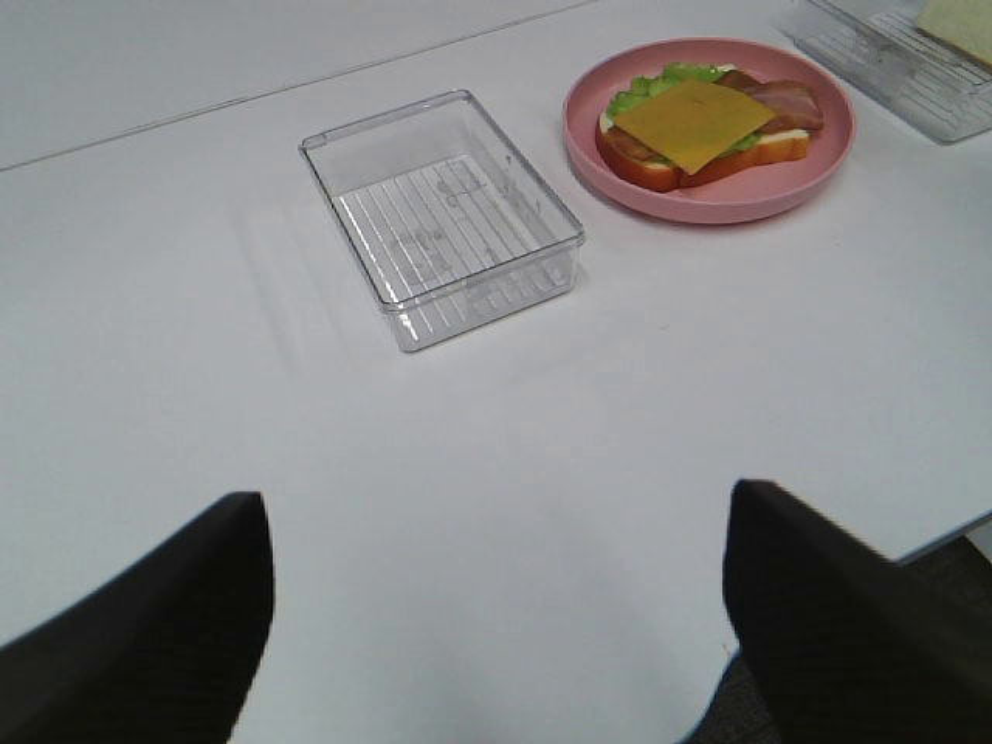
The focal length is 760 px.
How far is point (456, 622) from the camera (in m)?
0.362
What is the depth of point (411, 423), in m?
0.439
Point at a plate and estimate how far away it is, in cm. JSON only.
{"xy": [760, 192], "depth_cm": 54.4}
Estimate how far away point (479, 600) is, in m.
0.368
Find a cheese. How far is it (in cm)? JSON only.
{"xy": [690, 123], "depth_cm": 55.6}
